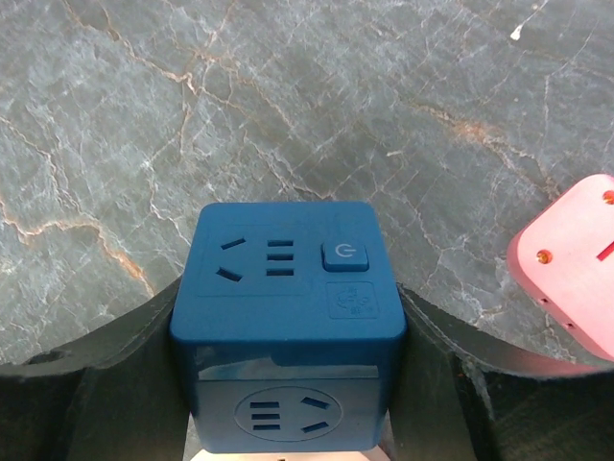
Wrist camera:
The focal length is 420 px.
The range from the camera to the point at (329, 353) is 10.3 centimeters.
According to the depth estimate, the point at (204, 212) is 13.6 centimeters from the camera.
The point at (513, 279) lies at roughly 18.0 centimeters from the camera.
